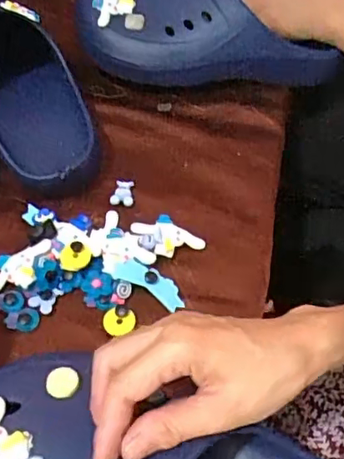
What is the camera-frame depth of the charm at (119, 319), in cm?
43.7
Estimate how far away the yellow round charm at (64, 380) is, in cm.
36.1
